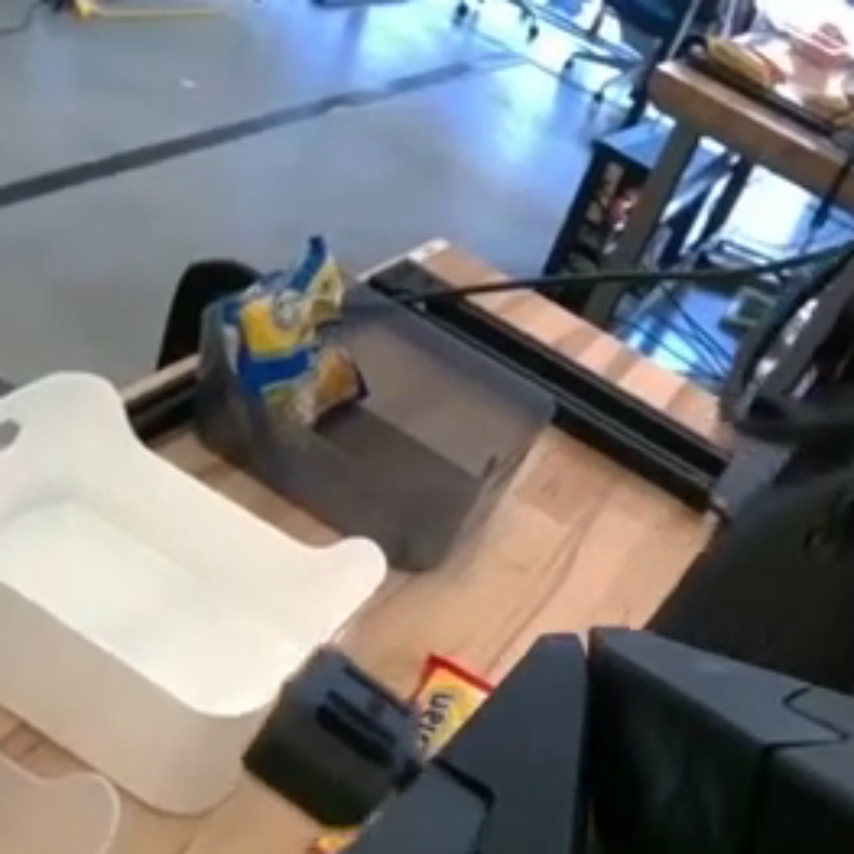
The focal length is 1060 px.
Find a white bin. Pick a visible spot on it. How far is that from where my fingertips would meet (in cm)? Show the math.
Where the fingertips would meet: pixel (582, 681), depth ≈ 11.0 cm
White bin: pixel (108, 599), depth ≈ 51.6 cm
Forward = object depth − fingertip depth = 51.6 − 11.0 = 40.6 cm
Right of the fingertips ≈ -19.5 cm
Down from the fingertips ≈ 3.1 cm
Total distance = √(forward² + right² + down²) = √(40.6² + (-19.5)² + 3.1²) = 45.1 cm
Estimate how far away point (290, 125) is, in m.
3.23
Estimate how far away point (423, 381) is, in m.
0.75
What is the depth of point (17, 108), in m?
2.68
